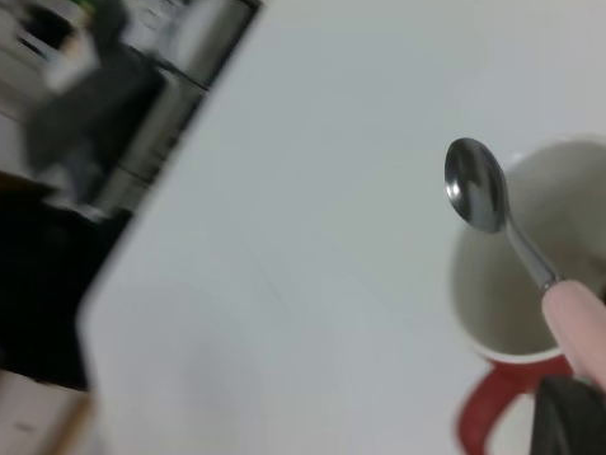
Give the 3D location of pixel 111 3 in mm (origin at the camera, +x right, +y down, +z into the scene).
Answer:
(-496, -581, 2014)

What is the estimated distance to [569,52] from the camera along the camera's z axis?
1.332 ft

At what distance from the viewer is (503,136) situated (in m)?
0.419

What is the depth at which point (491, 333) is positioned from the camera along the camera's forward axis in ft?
0.824

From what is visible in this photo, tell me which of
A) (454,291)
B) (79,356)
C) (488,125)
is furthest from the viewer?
(79,356)

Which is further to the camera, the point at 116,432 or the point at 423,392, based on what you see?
the point at 116,432

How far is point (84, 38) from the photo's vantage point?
2.151 metres

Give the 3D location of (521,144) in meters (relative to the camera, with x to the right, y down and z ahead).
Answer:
(0.115, -0.044, 0.405)

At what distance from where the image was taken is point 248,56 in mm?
800

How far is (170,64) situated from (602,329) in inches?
49.74

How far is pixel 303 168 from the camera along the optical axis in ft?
1.952

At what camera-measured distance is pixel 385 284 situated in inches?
17.67

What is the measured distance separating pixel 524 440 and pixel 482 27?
26.4 cm

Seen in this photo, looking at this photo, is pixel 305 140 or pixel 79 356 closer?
pixel 305 140

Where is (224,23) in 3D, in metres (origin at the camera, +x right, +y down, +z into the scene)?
(-0.127, -0.330, 1.251)

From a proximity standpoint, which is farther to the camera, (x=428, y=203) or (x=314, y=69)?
(x=314, y=69)

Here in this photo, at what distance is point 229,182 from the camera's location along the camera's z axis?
698 mm

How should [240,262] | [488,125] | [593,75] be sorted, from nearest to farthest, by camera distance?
[593,75] < [488,125] < [240,262]

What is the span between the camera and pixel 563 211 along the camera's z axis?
0.265m

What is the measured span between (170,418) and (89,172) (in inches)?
32.74

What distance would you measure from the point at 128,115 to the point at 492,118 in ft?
3.148

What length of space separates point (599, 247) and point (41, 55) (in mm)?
2349

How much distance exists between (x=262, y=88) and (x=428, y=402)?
16.67 inches
